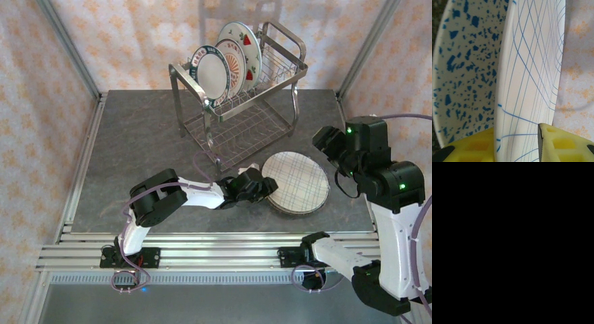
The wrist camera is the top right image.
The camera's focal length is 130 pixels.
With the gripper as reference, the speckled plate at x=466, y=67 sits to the left.
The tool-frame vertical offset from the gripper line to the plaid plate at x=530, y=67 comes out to 34 millimeters up.
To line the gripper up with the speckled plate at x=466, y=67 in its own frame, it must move 41 millimeters up.
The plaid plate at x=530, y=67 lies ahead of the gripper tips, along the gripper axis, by 35 millimeters.
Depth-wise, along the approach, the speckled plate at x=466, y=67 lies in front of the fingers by 16 millimeters.
